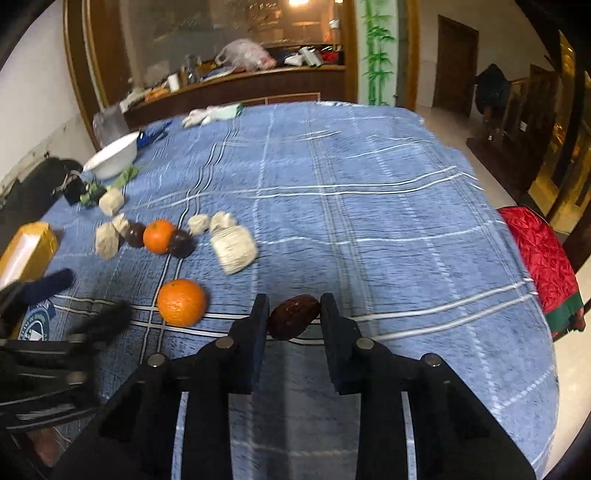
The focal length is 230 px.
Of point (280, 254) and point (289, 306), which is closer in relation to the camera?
point (289, 306)

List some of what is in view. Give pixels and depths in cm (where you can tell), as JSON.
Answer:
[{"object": "blue checked cloth", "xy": [369, 221], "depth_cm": 20.4}, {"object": "dark brown fruit", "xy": [293, 316], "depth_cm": 11.5}, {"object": "white bowl", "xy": [112, 157], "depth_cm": 31.4}, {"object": "yellow box", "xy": [31, 249]}]

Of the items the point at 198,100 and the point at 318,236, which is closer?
the point at 318,236

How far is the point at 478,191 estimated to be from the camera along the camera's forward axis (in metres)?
0.196

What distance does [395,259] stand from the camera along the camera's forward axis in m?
0.171

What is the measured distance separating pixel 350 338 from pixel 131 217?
29.4cm

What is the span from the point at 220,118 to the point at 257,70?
1.380ft

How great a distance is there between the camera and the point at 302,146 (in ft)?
1.056

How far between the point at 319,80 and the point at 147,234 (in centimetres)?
81.2

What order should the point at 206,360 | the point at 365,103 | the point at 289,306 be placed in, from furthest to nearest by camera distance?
the point at 365,103 > the point at 289,306 > the point at 206,360

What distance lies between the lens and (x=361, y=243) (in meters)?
0.186

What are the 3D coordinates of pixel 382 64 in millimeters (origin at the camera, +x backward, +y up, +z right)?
(-711, 759, 379)

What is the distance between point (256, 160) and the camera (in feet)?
1.000

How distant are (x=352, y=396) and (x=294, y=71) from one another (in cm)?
90.3

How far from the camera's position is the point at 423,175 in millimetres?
234

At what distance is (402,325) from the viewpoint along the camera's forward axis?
13.2cm

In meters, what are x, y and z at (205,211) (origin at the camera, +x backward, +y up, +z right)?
(-0.232, 0.031, -0.097)

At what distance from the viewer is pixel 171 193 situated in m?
0.265
